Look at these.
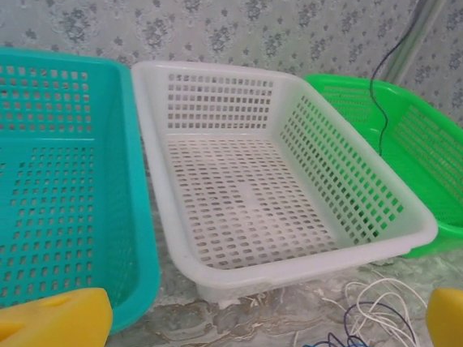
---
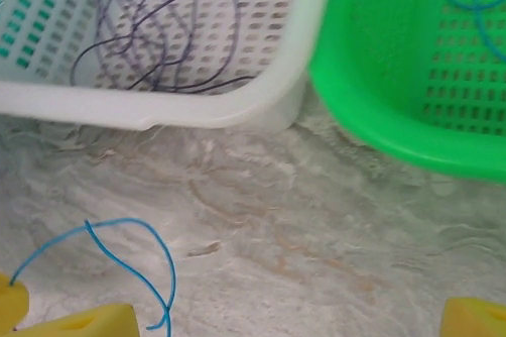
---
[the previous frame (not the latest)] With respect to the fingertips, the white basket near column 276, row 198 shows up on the right side of the frame.
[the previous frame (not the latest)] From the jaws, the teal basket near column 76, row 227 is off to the left as seen in the photo.
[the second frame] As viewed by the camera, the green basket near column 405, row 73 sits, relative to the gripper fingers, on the right.
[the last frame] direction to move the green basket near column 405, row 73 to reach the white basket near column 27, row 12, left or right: left
